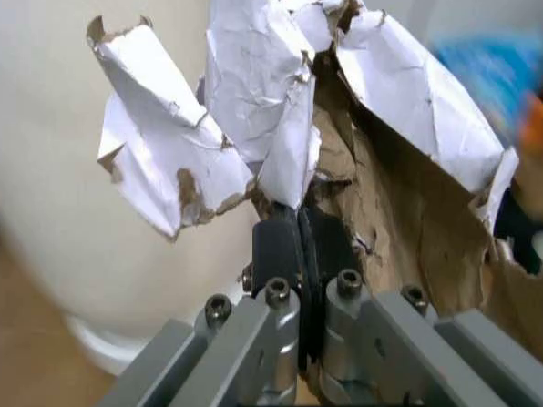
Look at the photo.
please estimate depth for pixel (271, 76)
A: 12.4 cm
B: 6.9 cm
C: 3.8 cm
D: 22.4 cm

A: 12.4 cm

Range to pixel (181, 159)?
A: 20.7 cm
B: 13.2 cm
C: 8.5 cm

B: 13.2 cm

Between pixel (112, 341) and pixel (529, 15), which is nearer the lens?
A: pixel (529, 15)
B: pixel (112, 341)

B: pixel (112, 341)

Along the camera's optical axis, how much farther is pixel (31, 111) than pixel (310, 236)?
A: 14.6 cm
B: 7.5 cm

A: 14.6 cm

